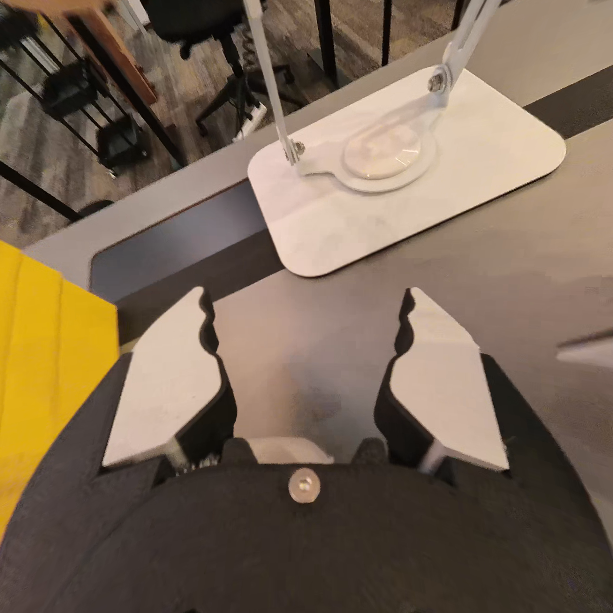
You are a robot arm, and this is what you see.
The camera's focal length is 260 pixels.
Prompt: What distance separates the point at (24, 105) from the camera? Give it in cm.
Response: Around 249.1 centimetres.

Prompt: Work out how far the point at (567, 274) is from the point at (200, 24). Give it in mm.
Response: I'd say 1456 millimetres.

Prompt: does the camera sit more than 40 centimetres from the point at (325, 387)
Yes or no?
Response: no

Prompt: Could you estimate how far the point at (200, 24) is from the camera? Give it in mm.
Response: The depth is 983 millimetres.

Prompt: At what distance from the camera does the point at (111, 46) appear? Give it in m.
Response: Approximately 1.587 metres.

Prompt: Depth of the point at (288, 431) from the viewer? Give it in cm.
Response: I'd estimate 16.2 centimetres.

